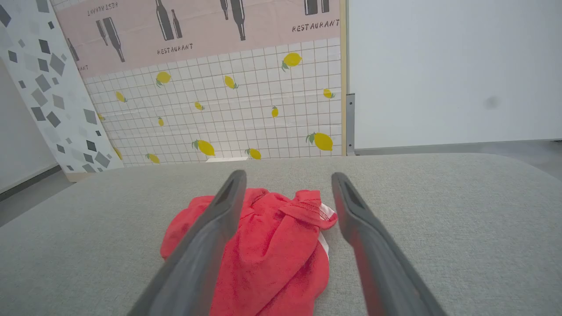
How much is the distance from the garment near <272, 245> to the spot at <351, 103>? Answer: Straight line: 85.1 cm.
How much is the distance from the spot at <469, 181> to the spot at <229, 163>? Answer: Straight line: 45.3 cm.
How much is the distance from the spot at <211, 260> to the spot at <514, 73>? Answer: Straight line: 127.6 cm.
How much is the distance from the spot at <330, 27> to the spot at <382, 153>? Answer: Straight line: 62.8 cm.
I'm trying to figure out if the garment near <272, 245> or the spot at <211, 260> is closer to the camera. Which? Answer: The spot at <211, 260>, by the look of it.
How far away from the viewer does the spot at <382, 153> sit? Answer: The camera is 107.3 cm from the spot at <382, 153>.
